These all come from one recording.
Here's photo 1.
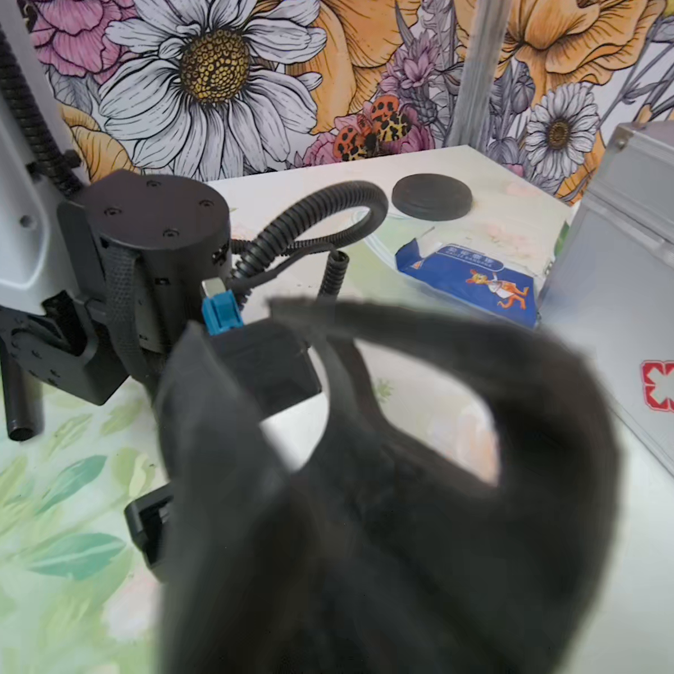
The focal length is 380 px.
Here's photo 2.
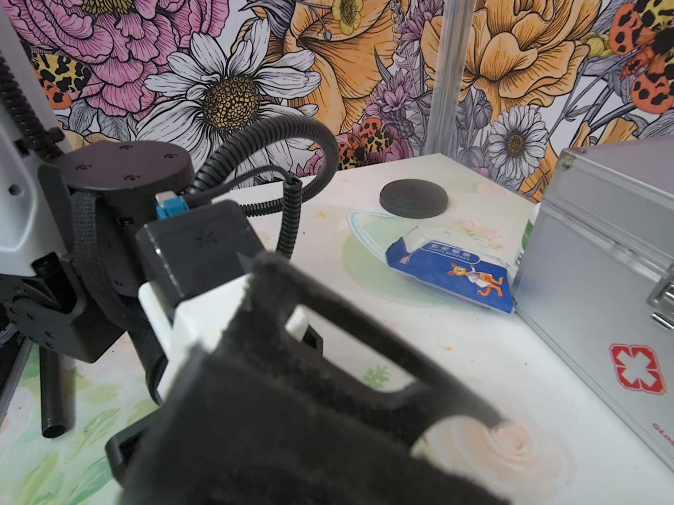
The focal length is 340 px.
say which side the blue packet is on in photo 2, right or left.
Right
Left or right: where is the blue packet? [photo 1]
Right
